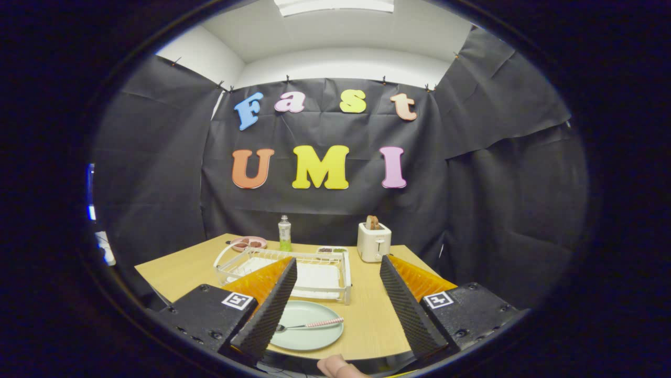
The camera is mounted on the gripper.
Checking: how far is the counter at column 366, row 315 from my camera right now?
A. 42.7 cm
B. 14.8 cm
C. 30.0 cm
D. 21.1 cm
C
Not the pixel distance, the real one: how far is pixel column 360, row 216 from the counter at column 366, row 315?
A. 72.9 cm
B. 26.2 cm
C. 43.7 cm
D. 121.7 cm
A
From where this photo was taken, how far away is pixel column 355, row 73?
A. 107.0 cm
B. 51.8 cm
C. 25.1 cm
A
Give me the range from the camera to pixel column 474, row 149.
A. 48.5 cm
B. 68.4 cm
B
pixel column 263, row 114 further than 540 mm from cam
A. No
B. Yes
B
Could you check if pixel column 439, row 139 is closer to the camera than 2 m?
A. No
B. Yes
B
